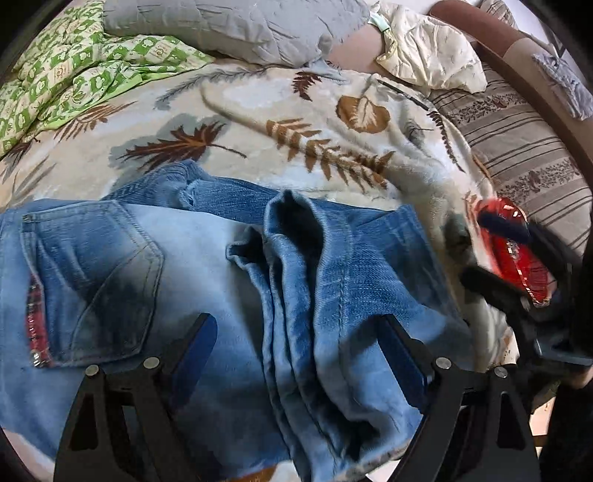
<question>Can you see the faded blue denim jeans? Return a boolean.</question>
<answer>True</answer>
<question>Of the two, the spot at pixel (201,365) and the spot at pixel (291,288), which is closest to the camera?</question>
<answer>spot at pixel (201,365)</answer>
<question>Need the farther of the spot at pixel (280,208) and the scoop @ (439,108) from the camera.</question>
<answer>No scoop in view.</answer>
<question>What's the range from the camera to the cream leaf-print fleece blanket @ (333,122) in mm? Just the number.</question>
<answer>273</answer>
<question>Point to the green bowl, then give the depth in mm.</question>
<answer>No green bowl visible.</answer>
